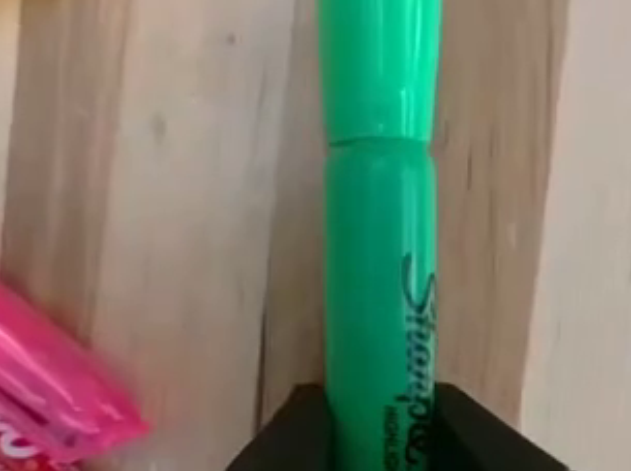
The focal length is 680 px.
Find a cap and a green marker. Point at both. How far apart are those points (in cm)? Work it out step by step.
Cap: pixel (381, 29), depth ≈ 8.2 cm
Green marker: pixel (381, 195), depth ≈ 8.3 cm
Offset across the image ≈ 2.0 cm
Depth offset = 8.3 − 8.2 = 0.1 cm
Straight-line distance = √(offset across the image² + depth offset²) = √(2.0² + 0.1²) = 2.0 cm
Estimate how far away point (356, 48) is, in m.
0.082
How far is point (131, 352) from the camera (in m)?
0.098
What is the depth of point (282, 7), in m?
0.094
